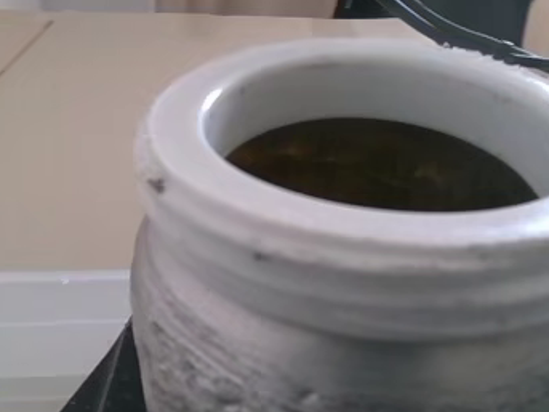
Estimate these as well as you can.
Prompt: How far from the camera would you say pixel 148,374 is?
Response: 0.059 m

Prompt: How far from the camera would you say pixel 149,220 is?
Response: 0.057 m

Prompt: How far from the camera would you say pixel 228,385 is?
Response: 0.053 m

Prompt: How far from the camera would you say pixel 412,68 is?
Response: 0.065 m

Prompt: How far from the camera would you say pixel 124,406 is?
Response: 0.065 m

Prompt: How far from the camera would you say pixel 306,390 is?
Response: 0.052 m

